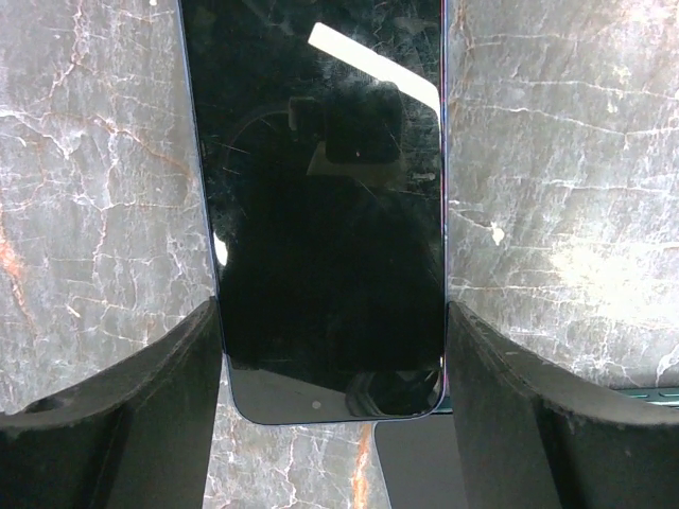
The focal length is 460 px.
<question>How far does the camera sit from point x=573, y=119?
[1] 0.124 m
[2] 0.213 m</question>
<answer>1</answer>
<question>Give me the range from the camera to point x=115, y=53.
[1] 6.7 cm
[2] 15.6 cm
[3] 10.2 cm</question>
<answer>2</answer>
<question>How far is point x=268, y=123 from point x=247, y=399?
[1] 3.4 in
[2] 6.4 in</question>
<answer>1</answer>
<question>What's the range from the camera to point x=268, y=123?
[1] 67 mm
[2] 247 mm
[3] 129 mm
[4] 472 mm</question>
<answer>3</answer>
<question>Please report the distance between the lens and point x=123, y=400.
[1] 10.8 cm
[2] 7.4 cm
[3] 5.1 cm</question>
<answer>2</answer>
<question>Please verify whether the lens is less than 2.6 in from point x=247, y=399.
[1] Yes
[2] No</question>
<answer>2</answer>
